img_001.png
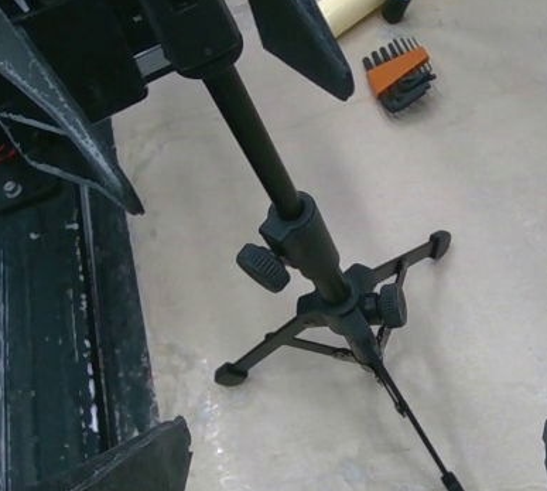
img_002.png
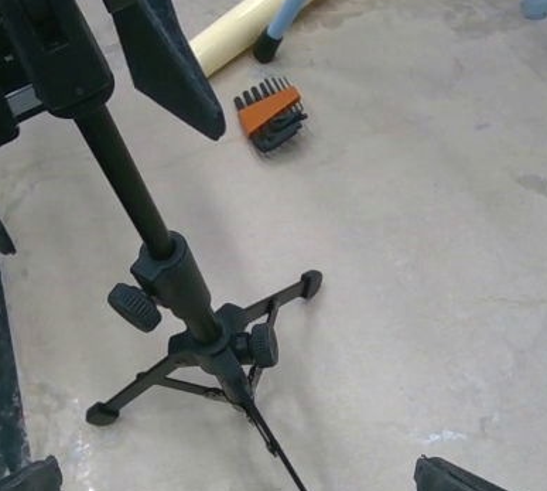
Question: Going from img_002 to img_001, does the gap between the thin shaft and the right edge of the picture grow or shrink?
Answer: Shrink.

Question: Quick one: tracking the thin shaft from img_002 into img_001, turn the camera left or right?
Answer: Right.

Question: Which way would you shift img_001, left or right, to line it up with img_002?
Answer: Left.

